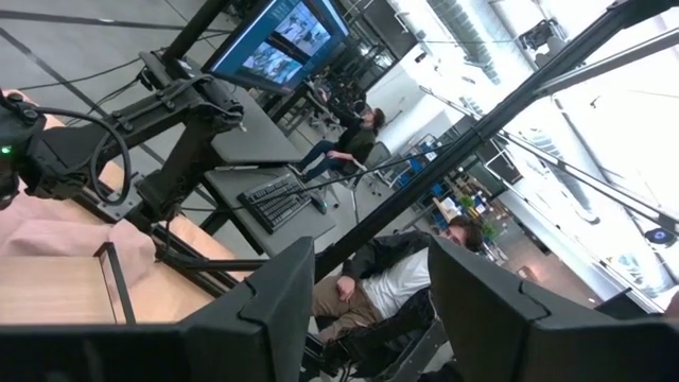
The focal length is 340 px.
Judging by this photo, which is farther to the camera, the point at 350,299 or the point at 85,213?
the point at 350,299

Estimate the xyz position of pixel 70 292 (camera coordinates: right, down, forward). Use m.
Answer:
(-0.341, 0.123, 0.426)

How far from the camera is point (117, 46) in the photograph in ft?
9.673

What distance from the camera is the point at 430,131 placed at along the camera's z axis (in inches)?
202.96

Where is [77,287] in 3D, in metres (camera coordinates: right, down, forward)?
(-0.340, 0.119, 0.437)

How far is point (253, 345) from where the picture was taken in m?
0.054

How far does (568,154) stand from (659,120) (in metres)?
1.033

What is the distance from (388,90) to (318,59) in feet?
12.530

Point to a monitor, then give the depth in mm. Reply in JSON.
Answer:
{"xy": [282, 42], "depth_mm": 1149}

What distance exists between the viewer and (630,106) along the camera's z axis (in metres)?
3.289

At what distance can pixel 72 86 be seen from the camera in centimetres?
218.9

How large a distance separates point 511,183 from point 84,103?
5079 millimetres

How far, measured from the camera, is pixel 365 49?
5.010 metres

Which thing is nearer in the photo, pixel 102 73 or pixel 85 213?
pixel 85 213

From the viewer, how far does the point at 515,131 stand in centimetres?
443.7

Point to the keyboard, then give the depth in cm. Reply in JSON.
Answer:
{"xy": [278, 200], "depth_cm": 119.9}

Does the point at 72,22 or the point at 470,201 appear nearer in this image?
the point at 72,22

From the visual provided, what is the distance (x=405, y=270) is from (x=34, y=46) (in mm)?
2693

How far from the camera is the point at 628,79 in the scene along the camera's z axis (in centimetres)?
314.5
